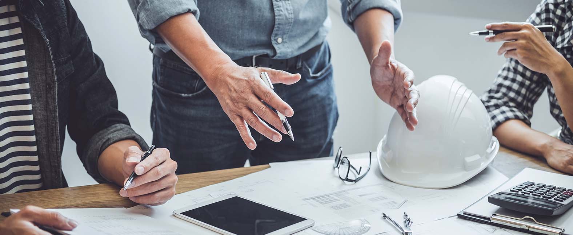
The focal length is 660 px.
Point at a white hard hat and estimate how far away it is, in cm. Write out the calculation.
Location: (439, 139)
Edge pixels: (391, 180), (481, 102)
Apparent size = sqrt((481 - 391)^2 + (180 - 102)^2) = 119 px
Physical size: about 22.9 cm
Distance from the camera = focal length * physical size / apparent size = 660 * 22.9 / 119 = 127.0 cm
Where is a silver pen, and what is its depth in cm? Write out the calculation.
Location: (279, 114)
Edge pixels: (263, 72), (293, 140)
Apparent size = sqrt((293 - 263)^2 + (140 - 72)^2) = 74 px
Physical size: about 12.8 cm
Distance from the camera = focal length * physical size / apparent size = 660 * 12.8 / 74 = 114.2 cm
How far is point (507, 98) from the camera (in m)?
1.57
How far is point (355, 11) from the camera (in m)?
1.58
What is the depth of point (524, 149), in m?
1.44
